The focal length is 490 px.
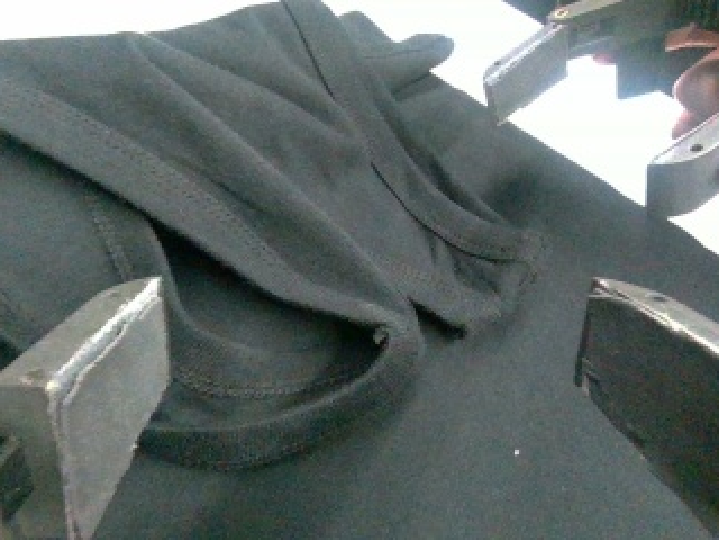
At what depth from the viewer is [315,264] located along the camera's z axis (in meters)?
0.165

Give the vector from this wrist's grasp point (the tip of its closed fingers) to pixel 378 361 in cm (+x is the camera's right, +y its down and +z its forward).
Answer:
(0.3, 2.2, 4.5)

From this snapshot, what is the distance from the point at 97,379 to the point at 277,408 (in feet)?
0.270

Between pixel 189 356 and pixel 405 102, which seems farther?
pixel 405 102

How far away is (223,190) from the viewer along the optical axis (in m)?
0.153

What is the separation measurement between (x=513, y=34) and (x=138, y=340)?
43.4 centimetres

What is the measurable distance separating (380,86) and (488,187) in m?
0.077

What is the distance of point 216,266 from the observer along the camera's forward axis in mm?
158

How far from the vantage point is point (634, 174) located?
0.329 metres

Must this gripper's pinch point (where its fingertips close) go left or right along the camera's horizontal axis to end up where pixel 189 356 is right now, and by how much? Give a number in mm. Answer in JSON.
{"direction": "left", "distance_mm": 51}

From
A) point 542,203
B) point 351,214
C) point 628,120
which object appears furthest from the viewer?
point 628,120

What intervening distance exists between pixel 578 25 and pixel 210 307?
0.186 metres

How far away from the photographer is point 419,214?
0.732ft

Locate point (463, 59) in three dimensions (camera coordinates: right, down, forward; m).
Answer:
(0.075, -0.151, 0.355)

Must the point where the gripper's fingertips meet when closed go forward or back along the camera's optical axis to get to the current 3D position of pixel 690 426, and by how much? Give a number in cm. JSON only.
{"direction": "back", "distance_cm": 4.1}

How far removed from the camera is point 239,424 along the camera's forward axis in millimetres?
134

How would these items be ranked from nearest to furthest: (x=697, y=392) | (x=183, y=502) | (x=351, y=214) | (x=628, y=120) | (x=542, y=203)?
(x=697, y=392) → (x=183, y=502) → (x=351, y=214) → (x=542, y=203) → (x=628, y=120)

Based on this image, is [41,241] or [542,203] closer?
[41,241]

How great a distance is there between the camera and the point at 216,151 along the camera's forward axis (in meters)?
0.149

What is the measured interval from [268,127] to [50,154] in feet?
0.267

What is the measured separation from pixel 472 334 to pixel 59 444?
156 millimetres

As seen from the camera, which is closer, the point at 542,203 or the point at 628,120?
the point at 542,203

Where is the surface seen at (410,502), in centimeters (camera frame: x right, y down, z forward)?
(1.5, 6.8, 14.3)

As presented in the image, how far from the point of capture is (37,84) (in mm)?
130

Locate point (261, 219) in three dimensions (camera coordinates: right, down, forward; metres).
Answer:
(-0.032, -0.017, 0.159)

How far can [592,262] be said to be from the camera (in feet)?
0.800

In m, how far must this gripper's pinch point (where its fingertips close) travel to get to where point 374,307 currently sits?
0.054
